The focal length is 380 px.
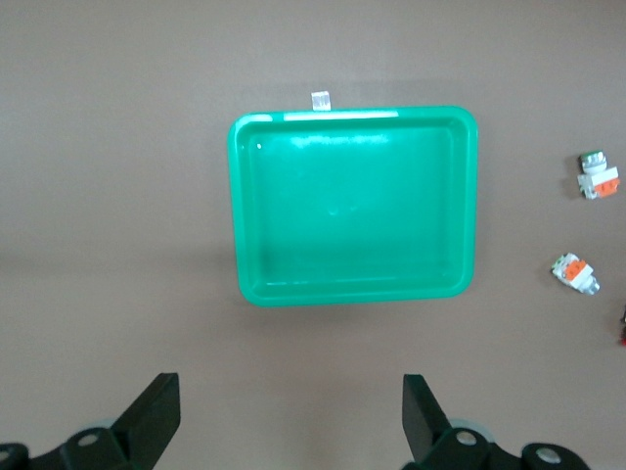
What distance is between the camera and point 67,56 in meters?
0.490

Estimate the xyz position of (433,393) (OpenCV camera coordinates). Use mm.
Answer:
(187, 244, 598)

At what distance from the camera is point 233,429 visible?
59.7 centimetres

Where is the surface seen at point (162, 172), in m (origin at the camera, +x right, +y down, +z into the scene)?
(-0.211, -0.092, 0.521)

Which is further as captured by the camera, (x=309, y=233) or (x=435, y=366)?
(x=435, y=366)

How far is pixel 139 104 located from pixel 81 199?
6.10 inches

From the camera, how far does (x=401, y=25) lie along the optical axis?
1.638 feet

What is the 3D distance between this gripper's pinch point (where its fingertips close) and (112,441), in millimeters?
77

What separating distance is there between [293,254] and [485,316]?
1.016 feet

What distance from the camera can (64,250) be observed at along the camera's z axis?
0.535m

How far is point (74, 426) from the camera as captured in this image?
23.04 inches

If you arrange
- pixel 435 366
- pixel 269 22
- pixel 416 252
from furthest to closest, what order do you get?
pixel 435 366, pixel 416 252, pixel 269 22

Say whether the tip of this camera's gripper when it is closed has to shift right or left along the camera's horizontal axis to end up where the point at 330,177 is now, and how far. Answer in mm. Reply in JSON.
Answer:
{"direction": "right", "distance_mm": 30}

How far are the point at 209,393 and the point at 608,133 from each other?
702 mm

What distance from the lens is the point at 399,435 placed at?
0.610m

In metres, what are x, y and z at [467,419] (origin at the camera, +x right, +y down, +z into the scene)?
(0.245, 0.292, 0.610)

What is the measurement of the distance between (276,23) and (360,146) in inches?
7.61

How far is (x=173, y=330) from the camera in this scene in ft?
1.848

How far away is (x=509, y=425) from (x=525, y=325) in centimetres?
17.3

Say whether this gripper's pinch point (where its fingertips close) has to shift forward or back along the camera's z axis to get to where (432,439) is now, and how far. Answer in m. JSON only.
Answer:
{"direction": "back", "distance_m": 0.051}

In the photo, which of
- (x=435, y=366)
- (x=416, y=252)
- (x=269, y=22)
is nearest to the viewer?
(x=269, y=22)

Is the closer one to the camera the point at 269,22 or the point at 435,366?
the point at 269,22

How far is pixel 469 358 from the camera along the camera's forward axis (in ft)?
1.938

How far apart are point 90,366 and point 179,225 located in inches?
10.26

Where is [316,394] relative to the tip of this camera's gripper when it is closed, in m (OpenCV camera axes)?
(0.011, 0.180, 0.427)

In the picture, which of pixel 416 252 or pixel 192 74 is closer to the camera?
pixel 192 74

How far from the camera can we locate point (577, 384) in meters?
0.607
